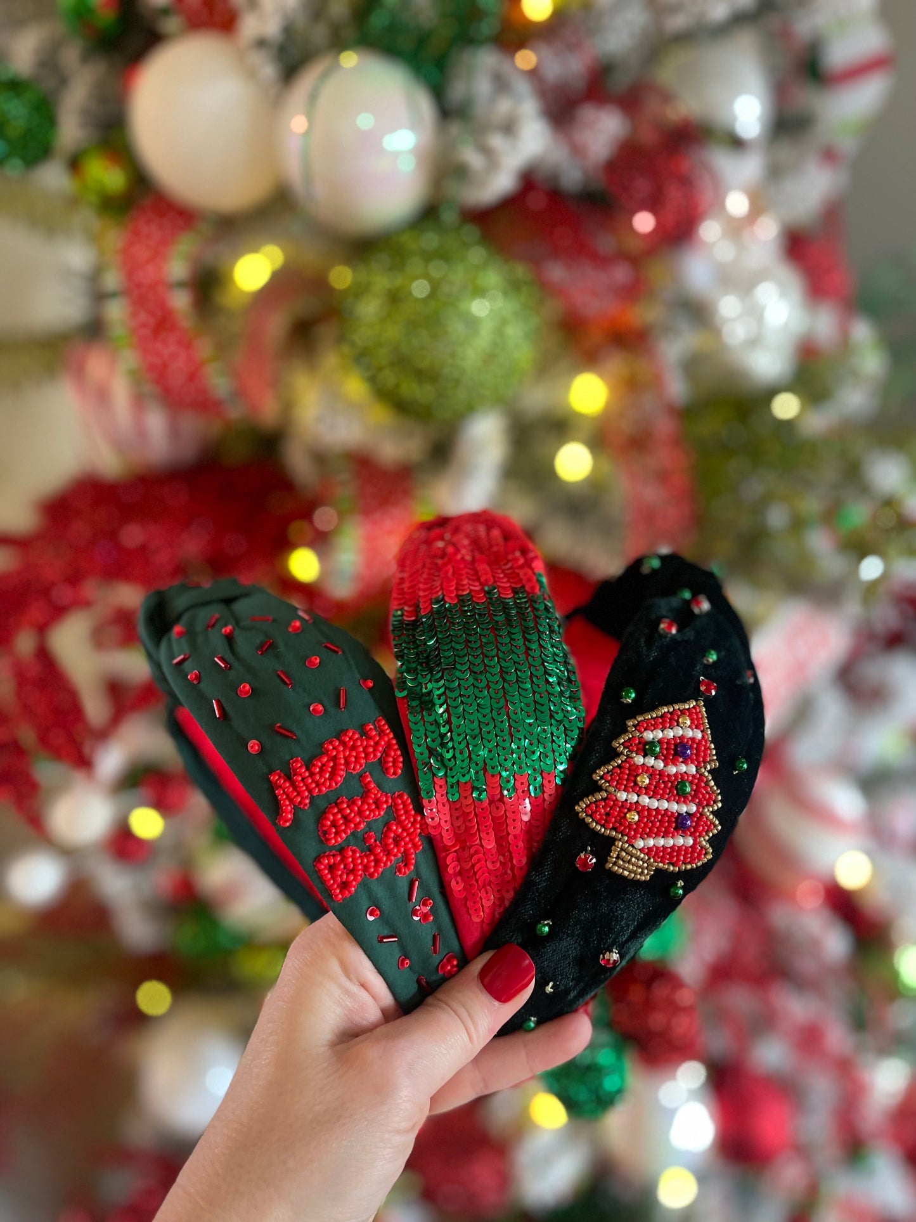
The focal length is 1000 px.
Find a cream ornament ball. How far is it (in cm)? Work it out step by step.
Location: (359, 143)
Edge pixels: (340, 52), (376, 236)
Size in pixels = √((376 − 340)² + (236 − 52)²) = 187 px
Actual size ≈ 10.1 cm
Depth = focal length × actual size / size in pixels = 1000 × 10.1 / 187 = 54.0 cm
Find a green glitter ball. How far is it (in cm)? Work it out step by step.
Location: (441, 320)
Edge pixels: (355, 262), (524, 379)
Size in pixels = √((524 − 355)² + (379 − 262)²) = 206 px
Actual size ≈ 11.7 cm
Depth = focal length × actual size / size in pixels = 1000 × 11.7 / 206 = 56.8 cm
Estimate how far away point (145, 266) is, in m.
0.627
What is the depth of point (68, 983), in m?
0.799
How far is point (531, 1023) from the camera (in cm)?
39.6
